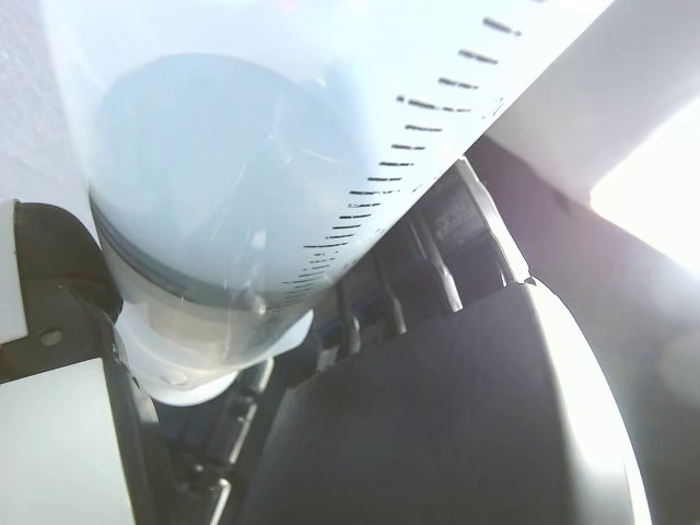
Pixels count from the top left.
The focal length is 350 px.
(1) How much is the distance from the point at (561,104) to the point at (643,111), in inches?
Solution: The distance is about 3.3 in.
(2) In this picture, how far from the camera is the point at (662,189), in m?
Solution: The depth is 0.421 m.
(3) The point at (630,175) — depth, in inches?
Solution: About 16.8 in.
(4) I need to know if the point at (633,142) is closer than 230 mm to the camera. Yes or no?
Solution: No.
